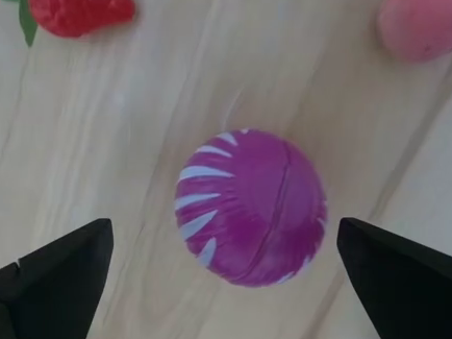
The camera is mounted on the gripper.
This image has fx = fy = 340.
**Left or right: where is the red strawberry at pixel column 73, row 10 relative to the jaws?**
Left.

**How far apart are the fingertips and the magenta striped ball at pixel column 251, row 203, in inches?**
Roughly 0.6 inches.

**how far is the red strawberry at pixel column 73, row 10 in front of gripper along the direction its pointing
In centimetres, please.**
Roughly 3.0 centimetres.

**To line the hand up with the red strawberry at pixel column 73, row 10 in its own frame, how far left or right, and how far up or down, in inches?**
Left 2.1 inches / up 2.7 inches.

